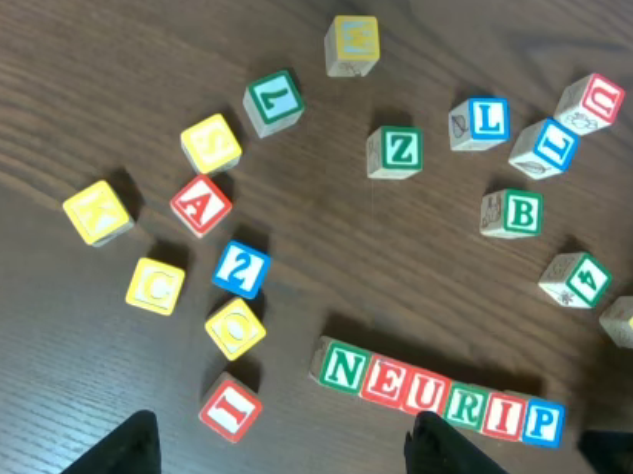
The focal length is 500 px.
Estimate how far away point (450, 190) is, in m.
0.38
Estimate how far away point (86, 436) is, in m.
0.33
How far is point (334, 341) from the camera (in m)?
0.33
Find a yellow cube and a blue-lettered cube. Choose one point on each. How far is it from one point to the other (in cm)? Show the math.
Yellow cube: pixel (234, 327), depth ≈ 32.0 cm
Blue-lettered cube: pixel (544, 149), depth ≈ 35.8 cm
Difference across the image ≈ 25.2 cm
Depth difference = 35.8 - 32.0 = 3.8 cm
Total distance = √(difference across the image² + depth difference²) = √(25.2² + 3.8²) = 25.5 cm
